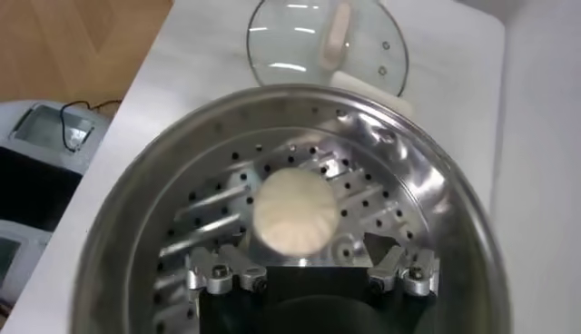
What's the depth of the spot at pixel (479, 270) in this frame in inches? No need to be exact.

Approx. 9 inches.

Tell me the distance from the viewpoint to the spot at pixel (547, 294). In inches, please. No need to be exact.

Approx. 14 inches.

Am I right that the spot at pixel (329, 172) is closer to the camera than the spot at pixel (471, 95), or not? True or false?

True.

Say which is nearer to the lens: the spot at pixel (249, 38) or the spot at pixel (329, 92).

The spot at pixel (329, 92).

How far away does the spot at pixel (242, 222) sit from the point where this was shot in inches? No need to be exact.

Approx. 11 inches.

Judging from the image, how far is the spot at pixel (547, 294) from the spot at pixel (242, 222) in inches? No need to be exact.

Approx. 15 inches.

